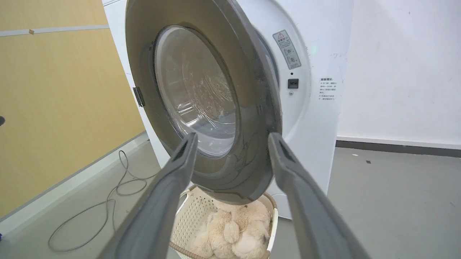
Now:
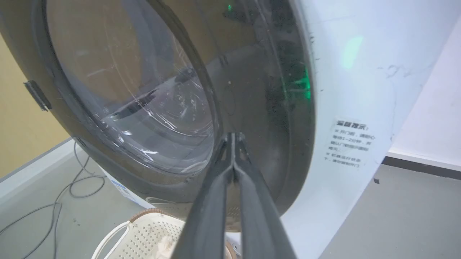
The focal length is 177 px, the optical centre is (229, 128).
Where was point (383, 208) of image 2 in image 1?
[377, 178]
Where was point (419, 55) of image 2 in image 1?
[342, 48]
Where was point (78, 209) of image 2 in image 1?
[128, 203]
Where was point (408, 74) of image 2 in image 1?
[340, 56]
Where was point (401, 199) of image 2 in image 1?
[391, 171]
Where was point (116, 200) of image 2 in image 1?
hidden
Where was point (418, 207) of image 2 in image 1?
[405, 175]
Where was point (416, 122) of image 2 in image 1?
[389, 111]
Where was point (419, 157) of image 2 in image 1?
[399, 140]
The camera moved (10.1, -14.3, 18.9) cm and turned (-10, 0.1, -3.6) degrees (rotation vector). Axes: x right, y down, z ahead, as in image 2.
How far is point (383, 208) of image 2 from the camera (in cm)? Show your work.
In image 1: (377, 178)
Lens distortion: too large to triangulate
Depth by eye ≈ 56.4 cm
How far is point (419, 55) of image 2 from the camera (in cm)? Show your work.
In image 1: (342, 48)
Lens distortion: too large to triangulate
Depth by eye ≈ 10.5 cm
